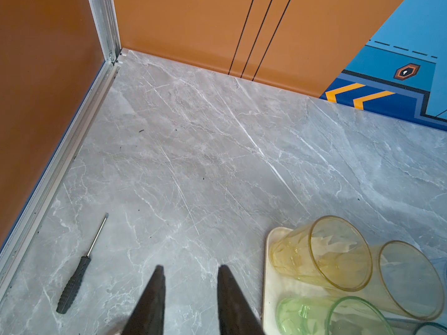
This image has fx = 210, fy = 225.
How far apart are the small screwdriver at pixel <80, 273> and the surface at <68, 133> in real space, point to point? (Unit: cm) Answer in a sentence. Measured in 3D, the distance from the small screwdriver at pixel <80, 273> to the surface at <68, 133> is 28.4 centimeters.
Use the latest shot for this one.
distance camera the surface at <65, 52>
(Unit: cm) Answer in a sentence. Looking through the camera, the surface at <65, 52> is about 38.2 centimeters away.
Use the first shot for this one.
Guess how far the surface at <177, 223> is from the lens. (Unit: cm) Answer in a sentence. The camera sees the surface at <177, 223> at a depth of 38.9 centimeters.
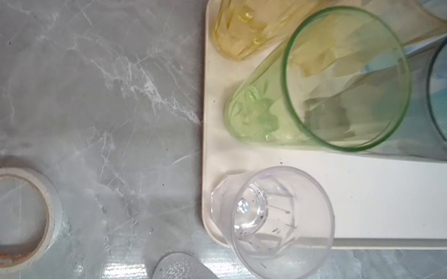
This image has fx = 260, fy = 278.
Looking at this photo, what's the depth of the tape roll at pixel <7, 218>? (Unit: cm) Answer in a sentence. Seen from the camera, the tape roll at pixel <7, 218> lies at a depth of 22.5 centimeters.
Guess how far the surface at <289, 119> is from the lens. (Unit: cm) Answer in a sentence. The surface at <289, 119> has a depth from the camera of 16.8 centimeters.
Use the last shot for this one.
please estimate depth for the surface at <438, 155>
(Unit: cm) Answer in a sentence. Looking through the camera, the surface at <438, 155> is about 20.8 centimeters away.
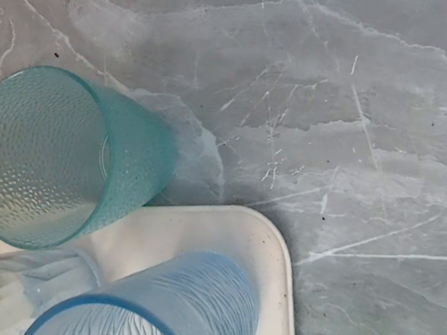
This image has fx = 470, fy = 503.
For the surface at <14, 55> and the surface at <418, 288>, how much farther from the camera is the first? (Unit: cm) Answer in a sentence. Along the optical axis, the surface at <14, 55> lies beyond the surface at <418, 288> by 6.6 centimeters.
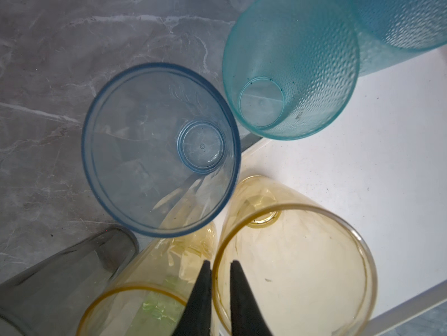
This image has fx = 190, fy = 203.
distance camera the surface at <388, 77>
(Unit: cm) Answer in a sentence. Along the camera's viewing axis, the surface at <388, 77> is 20.7 centimeters out.
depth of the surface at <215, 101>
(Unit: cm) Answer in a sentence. The camera depth at the surface at <215, 101> is 9.2 centimeters.
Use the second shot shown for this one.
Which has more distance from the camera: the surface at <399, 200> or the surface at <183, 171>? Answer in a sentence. Of the surface at <183, 171> and the surface at <399, 200>, the camera is farther from the surface at <399, 200>.
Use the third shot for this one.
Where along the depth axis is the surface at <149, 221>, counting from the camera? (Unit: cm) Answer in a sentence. The surface at <149, 221> sits 32.2 centimeters from the camera.
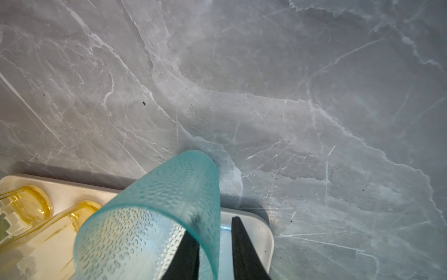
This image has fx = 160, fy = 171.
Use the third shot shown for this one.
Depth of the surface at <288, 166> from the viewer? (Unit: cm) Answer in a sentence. The range from the camera to the surface at <288, 166> is 30.2 centimeters.
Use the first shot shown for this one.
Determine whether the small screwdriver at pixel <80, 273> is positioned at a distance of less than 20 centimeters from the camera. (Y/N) N
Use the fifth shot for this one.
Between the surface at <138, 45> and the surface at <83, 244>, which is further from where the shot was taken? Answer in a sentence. Of the surface at <83, 244> and the surface at <138, 45>, the one farther from the camera is the surface at <138, 45>.
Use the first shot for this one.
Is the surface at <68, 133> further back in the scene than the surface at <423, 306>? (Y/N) Y
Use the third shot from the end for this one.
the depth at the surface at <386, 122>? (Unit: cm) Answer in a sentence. Looking through the camera, the surface at <386, 122> is about 28.7 centimeters away.
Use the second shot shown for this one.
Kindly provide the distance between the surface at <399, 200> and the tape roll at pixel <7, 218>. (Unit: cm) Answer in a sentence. A string stretched from the surface at <399, 200> to the tape roll at pixel <7, 218> would measure 43.8 centimeters.
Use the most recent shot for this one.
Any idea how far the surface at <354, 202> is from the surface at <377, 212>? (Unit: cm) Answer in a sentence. Measured point to point, the surface at <354, 202> and the surface at <377, 212> are 2.8 centimeters apart.
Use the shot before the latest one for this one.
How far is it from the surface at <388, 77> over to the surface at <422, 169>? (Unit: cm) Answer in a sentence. The surface at <388, 77> and the surface at <422, 169> sit about 10.6 centimeters from each other.
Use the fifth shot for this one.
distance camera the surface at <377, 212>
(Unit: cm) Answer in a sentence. From the lens, the surface at <377, 212> is about 17.7 centimeters away.
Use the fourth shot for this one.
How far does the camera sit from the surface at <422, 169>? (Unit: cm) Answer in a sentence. The z-distance from the camera to the surface at <422, 169> is 21.9 centimeters.
